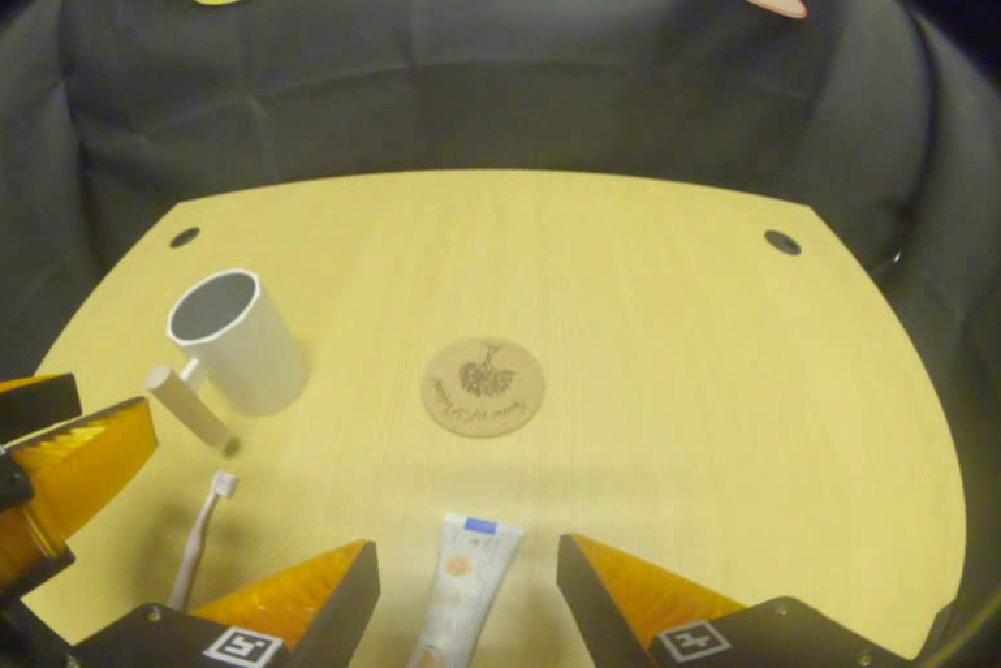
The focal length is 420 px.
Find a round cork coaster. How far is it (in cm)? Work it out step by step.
Location: (480, 386)
Endpoints: (422, 387), (544, 387)
Size in the image = 544 - 422 = 122 px
Physical size ≈ 9.4 cm
Distance from the camera = focal length × physical size / size in the image = 420 × 9.4 / 122 = 32.4 cm
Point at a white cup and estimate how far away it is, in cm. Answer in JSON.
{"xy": [225, 307], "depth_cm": 28.0}
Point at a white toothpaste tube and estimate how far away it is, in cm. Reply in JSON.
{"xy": [480, 542], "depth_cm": 22.1}
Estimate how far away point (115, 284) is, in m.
0.47
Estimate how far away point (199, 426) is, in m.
0.24
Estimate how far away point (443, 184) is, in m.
0.58
